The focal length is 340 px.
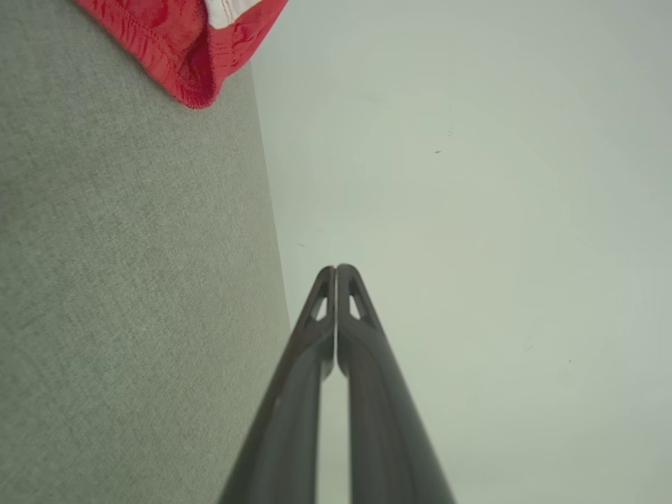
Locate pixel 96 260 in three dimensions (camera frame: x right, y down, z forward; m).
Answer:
(-0.118, 0.004, 0.161)

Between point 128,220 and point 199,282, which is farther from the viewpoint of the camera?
point 199,282

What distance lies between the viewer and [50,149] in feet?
0.455

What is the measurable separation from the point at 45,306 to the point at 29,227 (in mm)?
33

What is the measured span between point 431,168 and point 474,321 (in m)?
0.299

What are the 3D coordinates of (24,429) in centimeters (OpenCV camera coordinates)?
(-12.6, 7.2, 12.5)

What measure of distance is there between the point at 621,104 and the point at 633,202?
6.50 inches

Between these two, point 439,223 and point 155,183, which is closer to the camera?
point 155,183

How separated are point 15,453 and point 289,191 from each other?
1.729 ft

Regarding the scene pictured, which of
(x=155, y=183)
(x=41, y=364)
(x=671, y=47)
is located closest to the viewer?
(x=41, y=364)

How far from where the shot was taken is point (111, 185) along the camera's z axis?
6.78 inches

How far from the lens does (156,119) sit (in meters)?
0.214

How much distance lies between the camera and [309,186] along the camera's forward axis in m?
0.608

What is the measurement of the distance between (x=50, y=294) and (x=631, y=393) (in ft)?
3.297

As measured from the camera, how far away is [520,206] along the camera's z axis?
607 mm

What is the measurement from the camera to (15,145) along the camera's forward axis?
12.4cm

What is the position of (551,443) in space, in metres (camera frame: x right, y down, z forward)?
(0.505, 0.448, 0.754)

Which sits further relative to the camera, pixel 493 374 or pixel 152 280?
pixel 493 374

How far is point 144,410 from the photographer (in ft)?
0.631

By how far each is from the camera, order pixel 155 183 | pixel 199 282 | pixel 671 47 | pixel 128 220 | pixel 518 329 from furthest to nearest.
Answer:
pixel 518 329, pixel 671 47, pixel 199 282, pixel 155 183, pixel 128 220

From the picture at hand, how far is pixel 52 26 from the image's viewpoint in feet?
0.457

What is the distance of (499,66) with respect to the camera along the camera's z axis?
52.4cm
